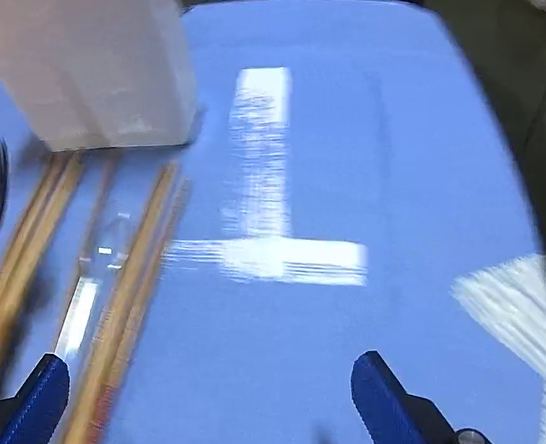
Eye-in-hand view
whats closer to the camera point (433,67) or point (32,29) Point (32,29)
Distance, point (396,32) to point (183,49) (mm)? About 235 mm
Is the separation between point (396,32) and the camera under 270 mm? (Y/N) N
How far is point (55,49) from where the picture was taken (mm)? About 203 mm
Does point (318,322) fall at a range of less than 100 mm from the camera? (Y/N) N
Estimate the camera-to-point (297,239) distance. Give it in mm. About 232 mm
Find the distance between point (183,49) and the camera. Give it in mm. About 249 mm
